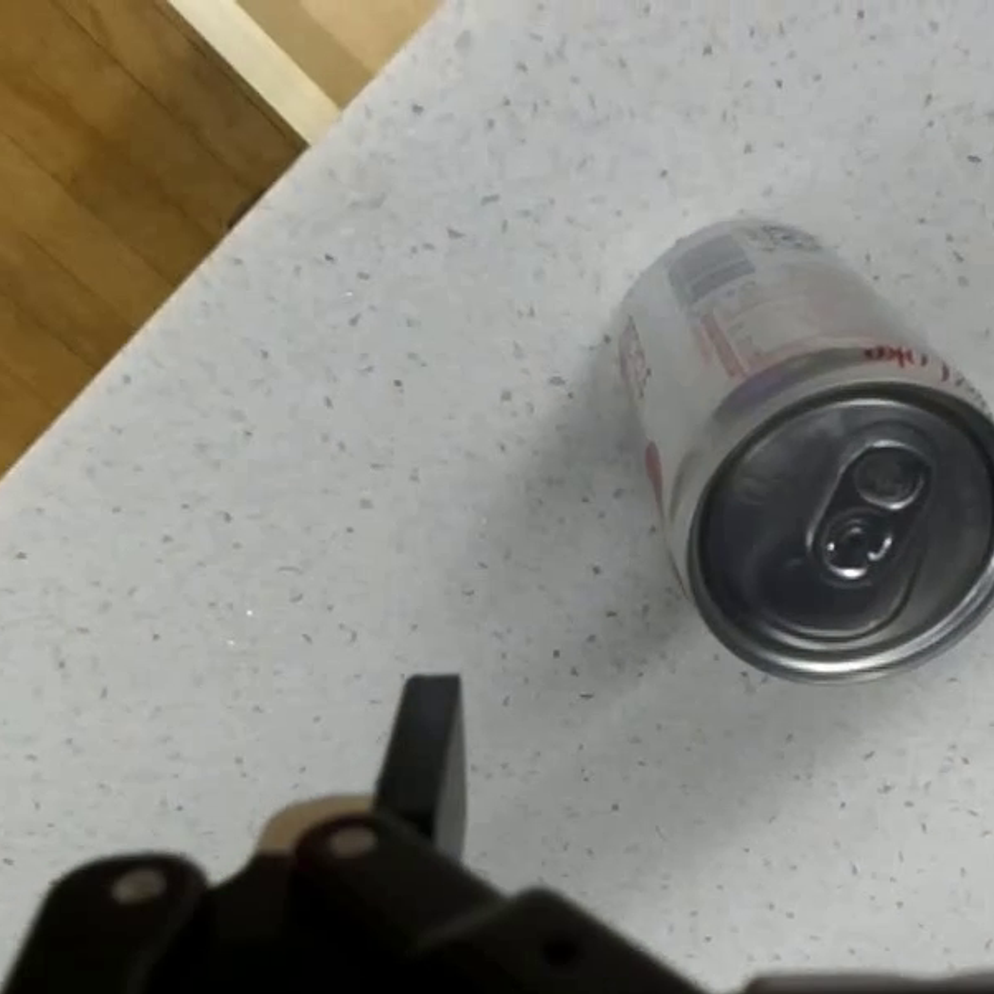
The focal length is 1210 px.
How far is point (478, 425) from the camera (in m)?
0.289
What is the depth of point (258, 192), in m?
1.117
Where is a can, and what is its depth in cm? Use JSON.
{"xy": [833, 473], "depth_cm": 18.7}
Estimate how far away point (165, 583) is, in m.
0.304
